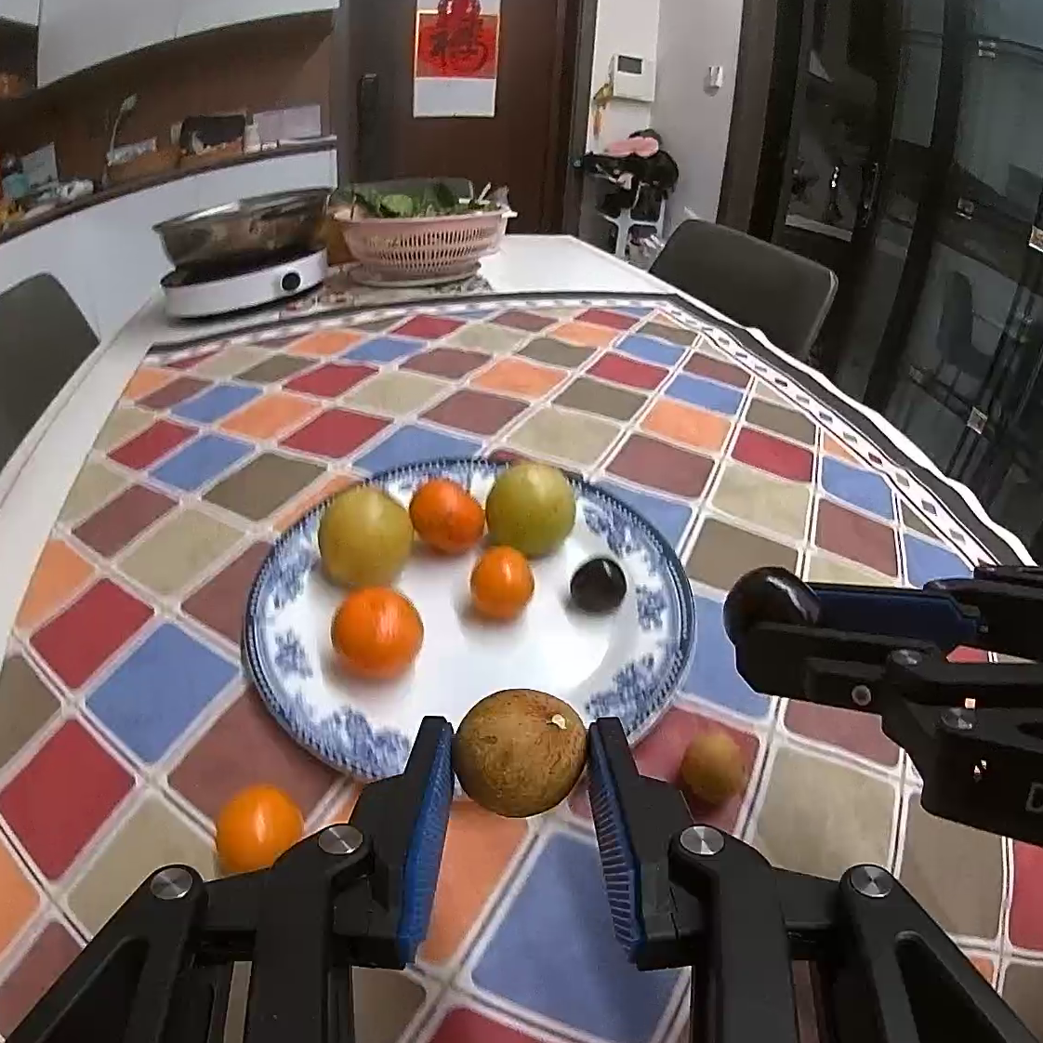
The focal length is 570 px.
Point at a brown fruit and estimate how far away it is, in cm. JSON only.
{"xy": [523, 744], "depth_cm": 10.6}
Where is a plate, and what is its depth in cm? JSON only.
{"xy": [621, 664], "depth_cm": 25.2}
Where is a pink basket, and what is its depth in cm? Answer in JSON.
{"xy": [404, 248], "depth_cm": 62.9}
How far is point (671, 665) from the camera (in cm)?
24.6
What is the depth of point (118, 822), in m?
0.184
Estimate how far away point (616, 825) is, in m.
0.087
